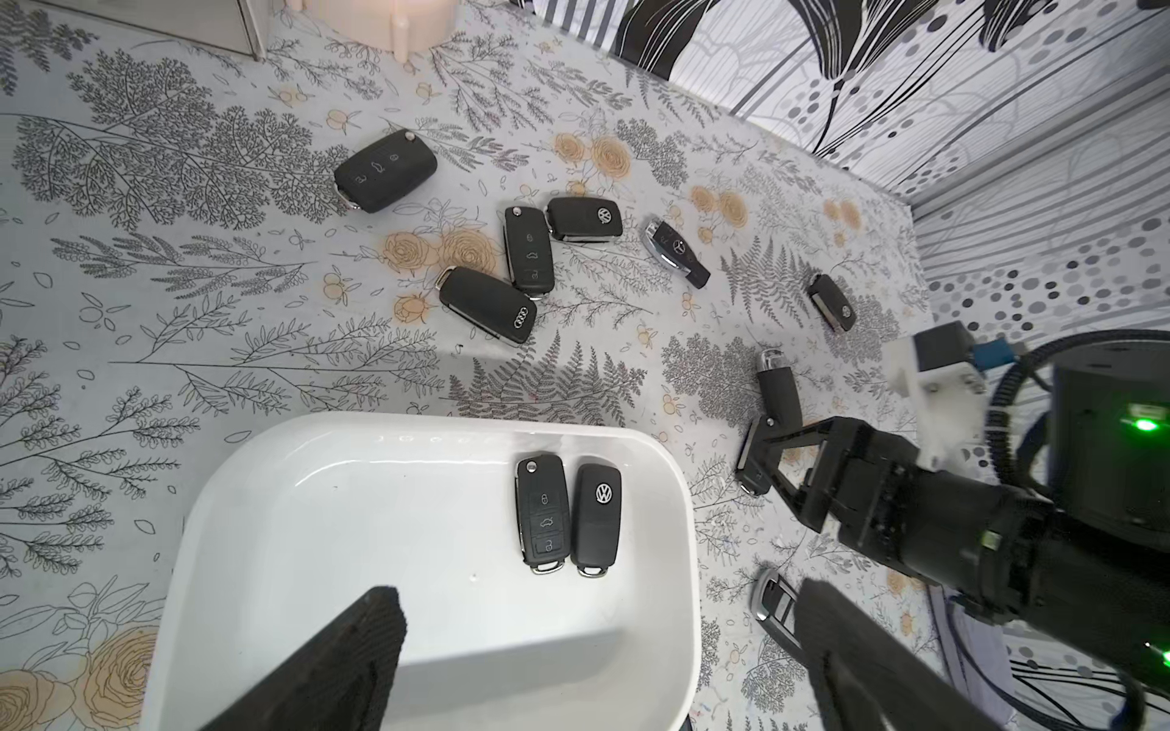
The distance of the black key seen at (526, 226) from the Audi fob seen at (481, 298) is about 0.07 m.
A grasp on the black key seen at (526, 226) requires a jaw opening of about 0.03 m.
The longest side of the Audi fob seen at (481, 298) is approximately 0.07 m.
